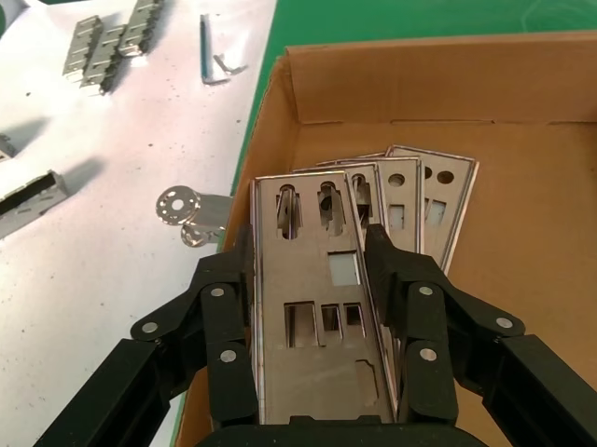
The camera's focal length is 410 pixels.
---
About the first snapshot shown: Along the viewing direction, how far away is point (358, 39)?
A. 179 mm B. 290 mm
B.
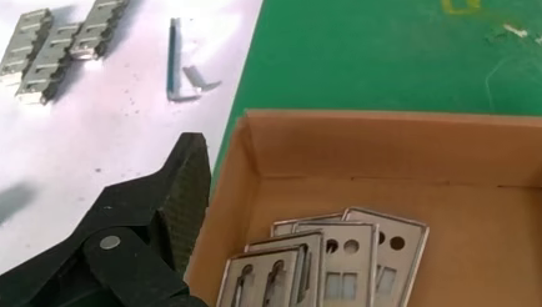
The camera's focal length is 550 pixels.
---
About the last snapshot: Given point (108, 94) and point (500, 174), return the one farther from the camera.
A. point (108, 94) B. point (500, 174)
A.
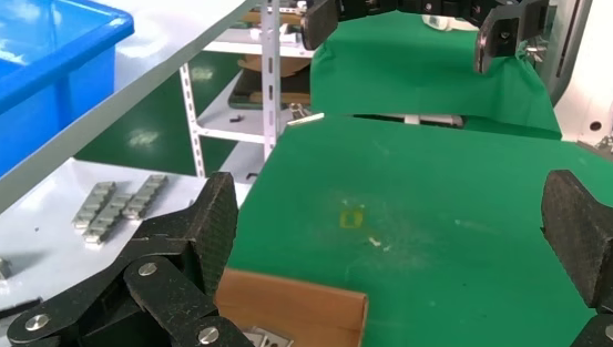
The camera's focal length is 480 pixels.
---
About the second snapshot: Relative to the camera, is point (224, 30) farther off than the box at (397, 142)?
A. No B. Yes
B.
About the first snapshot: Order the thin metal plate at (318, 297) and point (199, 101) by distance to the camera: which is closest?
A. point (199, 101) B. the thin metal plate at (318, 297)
B.
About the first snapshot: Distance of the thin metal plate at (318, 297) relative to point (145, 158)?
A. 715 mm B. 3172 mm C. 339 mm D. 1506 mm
C.
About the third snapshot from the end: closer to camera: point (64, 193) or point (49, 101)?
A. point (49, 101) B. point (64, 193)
B.
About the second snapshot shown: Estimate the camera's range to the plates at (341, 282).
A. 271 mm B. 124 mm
A.
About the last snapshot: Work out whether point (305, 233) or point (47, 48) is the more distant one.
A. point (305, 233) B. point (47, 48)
A.
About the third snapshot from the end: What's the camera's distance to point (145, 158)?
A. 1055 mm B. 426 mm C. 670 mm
B.
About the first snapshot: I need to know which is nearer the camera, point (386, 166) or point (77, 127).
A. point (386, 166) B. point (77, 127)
A.
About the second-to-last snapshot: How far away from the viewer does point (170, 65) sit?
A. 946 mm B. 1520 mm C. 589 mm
C.
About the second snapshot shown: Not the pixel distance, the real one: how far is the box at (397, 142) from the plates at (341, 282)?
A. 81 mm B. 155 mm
A.
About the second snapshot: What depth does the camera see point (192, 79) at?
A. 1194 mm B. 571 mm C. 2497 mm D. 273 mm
B.
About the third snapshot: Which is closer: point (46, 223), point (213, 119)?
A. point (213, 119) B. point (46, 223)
B.
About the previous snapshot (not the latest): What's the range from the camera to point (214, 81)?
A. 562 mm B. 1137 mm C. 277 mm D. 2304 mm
A.
